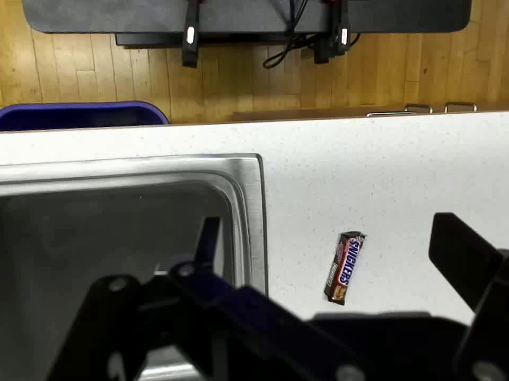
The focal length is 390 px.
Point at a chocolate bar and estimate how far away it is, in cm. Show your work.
Pixel: (350, 242)
Opposite edges: (331, 301), (354, 231)
Span in the image = √((354 − 331)² + (301 − 231)²) = 74 px
Real span ≈ 12.0 cm
Distance from the camera = focal length × real span / span in the image = 390 × 12.0 / 74 = 63.2 cm
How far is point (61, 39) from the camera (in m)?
1.268
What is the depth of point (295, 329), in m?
0.082
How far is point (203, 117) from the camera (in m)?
1.397
